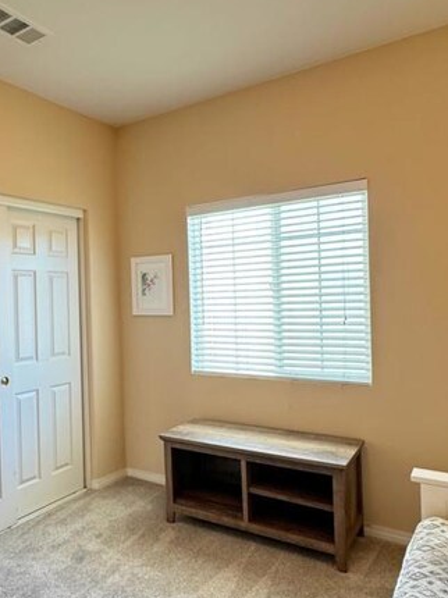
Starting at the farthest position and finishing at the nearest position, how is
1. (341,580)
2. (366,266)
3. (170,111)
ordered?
(170,111)
(366,266)
(341,580)

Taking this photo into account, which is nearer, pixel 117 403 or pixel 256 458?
pixel 256 458

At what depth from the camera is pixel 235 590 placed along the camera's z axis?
7.65 ft

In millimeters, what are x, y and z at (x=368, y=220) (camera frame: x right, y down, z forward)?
(798, -452, 2937)

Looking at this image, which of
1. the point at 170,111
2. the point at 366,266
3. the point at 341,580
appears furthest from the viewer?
the point at 170,111

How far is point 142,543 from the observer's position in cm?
271

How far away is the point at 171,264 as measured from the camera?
3.53 meters

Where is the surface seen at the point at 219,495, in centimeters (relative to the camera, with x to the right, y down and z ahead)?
(-6, 130, 310)

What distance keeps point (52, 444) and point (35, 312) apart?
0.95m

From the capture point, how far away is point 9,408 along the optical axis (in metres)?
2.83

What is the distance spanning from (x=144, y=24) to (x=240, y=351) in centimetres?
207

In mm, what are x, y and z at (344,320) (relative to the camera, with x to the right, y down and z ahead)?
(690, 138, 3020)

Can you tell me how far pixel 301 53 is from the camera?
9.41 ft

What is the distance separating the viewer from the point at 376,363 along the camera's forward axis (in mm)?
2937

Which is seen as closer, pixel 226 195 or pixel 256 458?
pixel 256 458

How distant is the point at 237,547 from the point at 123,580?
2.35 ft

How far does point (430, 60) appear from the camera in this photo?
278 centimetres

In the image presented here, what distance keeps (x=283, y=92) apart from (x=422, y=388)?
1.98 meters

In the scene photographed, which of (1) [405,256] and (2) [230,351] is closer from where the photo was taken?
(1) [405,256]

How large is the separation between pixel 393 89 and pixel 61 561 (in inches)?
127

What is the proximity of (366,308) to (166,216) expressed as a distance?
1561 millimetres

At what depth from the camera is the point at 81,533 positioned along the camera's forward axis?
2781mm

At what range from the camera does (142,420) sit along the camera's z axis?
3.71m
